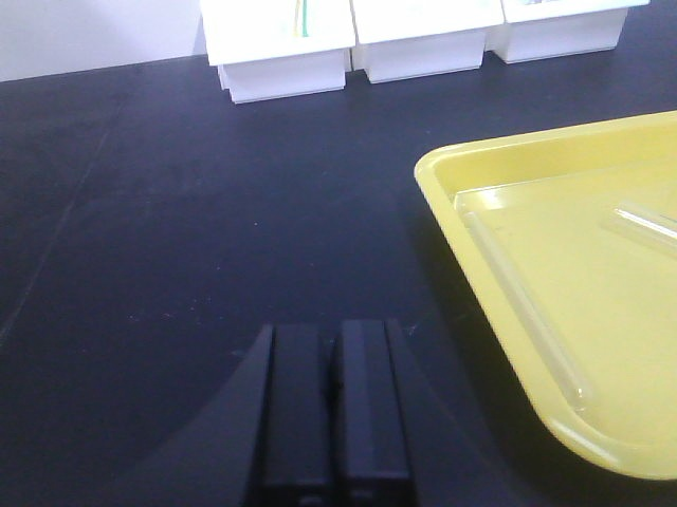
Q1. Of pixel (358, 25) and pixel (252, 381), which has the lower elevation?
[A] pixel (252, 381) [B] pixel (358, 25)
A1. [B]

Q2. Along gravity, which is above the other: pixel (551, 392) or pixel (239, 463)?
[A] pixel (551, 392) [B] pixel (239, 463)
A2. [B]

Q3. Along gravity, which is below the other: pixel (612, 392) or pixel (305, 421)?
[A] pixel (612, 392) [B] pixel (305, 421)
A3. [A]

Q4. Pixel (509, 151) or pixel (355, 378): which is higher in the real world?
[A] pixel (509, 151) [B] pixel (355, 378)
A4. [B]

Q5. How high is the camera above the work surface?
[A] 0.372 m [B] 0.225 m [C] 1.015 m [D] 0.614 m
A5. [B]

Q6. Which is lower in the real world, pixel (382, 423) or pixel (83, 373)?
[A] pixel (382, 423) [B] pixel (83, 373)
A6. [B]

